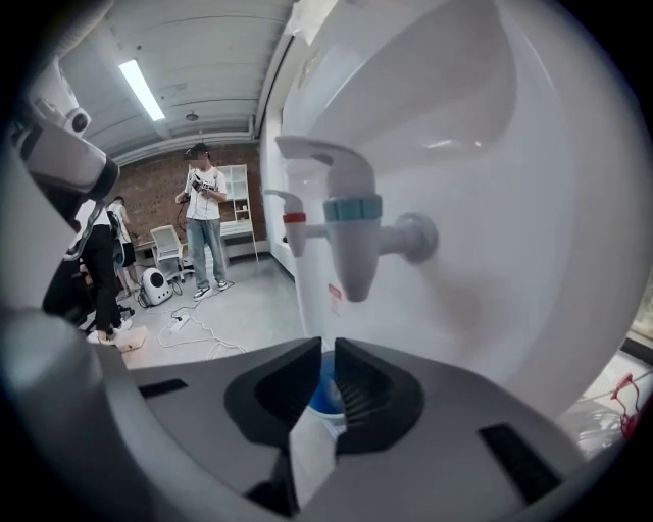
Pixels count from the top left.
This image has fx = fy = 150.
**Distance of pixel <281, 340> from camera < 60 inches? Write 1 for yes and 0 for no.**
1

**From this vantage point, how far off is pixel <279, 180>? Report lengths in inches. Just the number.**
87.1

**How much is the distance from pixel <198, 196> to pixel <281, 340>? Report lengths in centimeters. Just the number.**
163.4

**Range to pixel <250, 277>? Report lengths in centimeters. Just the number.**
206.0

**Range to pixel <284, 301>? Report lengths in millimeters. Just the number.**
1428

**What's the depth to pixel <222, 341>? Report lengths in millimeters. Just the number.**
871

